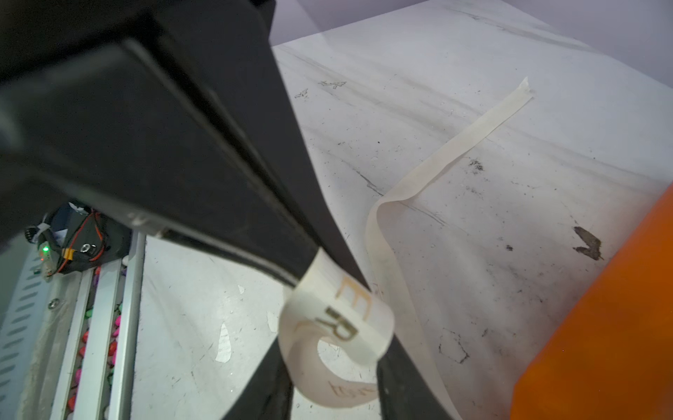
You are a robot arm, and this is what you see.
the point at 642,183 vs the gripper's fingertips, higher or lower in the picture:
higher
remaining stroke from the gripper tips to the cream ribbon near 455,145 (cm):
24.1
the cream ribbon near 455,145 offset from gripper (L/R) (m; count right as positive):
0.163
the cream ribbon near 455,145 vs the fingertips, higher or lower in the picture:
higher
